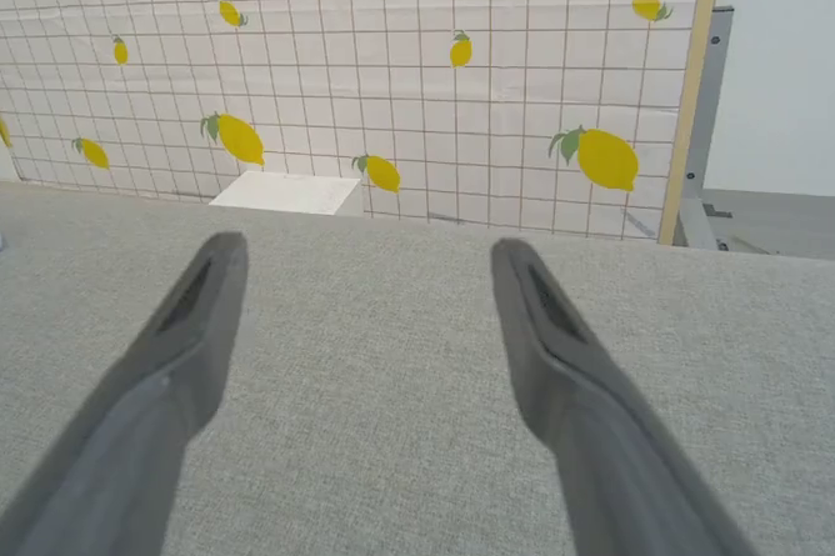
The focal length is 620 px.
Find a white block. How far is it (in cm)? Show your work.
Location: (266, 190)
Edges: (226, 187), (361, 198)
Size in pixels = √((361 - 226)² + (198 - 187)²) = 135 px
Physical size ≈ 23.5 cm
Distance from the camera = focal length · physical size / size in pixels = 620 · 23.5 / 135 = 107.9 cm
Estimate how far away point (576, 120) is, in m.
0.852
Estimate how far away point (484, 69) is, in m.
0.865
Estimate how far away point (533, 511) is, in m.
0.228
